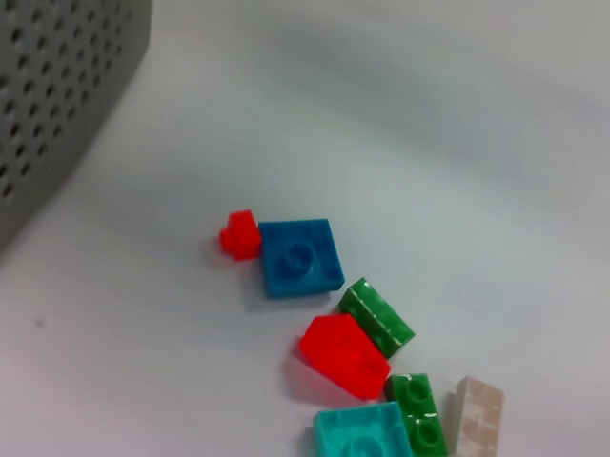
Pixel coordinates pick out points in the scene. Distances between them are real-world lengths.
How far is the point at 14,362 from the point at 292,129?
0.165 metres

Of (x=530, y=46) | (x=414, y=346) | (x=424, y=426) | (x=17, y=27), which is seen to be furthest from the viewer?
(x=530, y=46)

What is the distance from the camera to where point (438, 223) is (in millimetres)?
285

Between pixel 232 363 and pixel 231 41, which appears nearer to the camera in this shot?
pixel 232 363

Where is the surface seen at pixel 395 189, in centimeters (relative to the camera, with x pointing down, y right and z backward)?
(-2.1, 4.8, -29.0)

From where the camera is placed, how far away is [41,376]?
0.206 metres

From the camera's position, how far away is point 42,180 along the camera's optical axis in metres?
0.221

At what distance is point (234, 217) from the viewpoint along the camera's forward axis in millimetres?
243

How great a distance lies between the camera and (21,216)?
0.217m

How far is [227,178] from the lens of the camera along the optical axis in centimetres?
27.1

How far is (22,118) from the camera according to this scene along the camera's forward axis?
188mm

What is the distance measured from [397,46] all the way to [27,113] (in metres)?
0.233

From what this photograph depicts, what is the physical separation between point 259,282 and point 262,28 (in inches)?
6.50

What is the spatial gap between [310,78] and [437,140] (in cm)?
7.7

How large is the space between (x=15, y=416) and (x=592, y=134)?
1.089ft

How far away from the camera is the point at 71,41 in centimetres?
20.0

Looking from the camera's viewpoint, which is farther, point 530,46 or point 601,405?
point 530,46

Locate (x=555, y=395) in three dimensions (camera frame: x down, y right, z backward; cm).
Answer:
(6.9, 10.8, -24.7)

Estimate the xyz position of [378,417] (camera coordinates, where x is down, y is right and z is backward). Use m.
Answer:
(0.068, 0.029, -0.213)

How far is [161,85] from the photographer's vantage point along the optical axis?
0.293 meters

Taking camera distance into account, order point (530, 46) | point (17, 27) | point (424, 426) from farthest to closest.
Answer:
point (530, 46) > point (424, 426) > point (17, 27)

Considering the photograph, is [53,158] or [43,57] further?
[53,158]

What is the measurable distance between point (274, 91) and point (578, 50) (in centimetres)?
22.5
